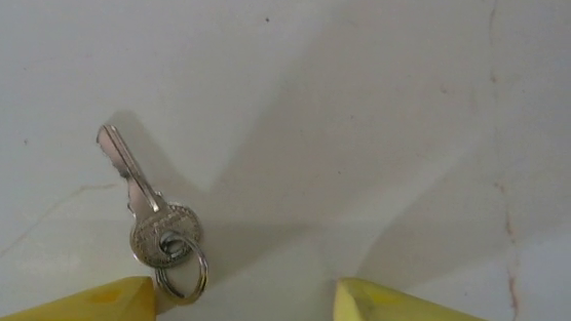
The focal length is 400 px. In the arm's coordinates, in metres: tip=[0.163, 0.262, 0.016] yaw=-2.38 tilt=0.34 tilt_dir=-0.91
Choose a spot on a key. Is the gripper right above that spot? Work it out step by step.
Key: pixel (152, 216)
Spot straight below the gripper: (245, 297)
Gap right in the image: about -0.022 m
Gap up in the image: about 0.019 m
Image right, in the arm's axes = (cos(yaw), sin(yaw)) = (cos(-2.38), sin(-2.38)) = (-0.724, -0.690)
Image up, in the arm's axes = (-sin(yaw), cos(yaw)) = (0.690, -0.724)
Move = gap right * image right + gap up * image up = -0.022 * (-0.724, -0.690) + 0.019 * (0.690, -0.724) = (0.029, 0.001) m
New position = tip + move = (0.163, 0.262) + (0.029, 0.001) = (0.192, 0.263) m
Distance to move = sqrt(0.029^2 + 0.001^2) = 0.029 m
Lined up (within 0.02 m)? 0.029 >= 0.02, so no
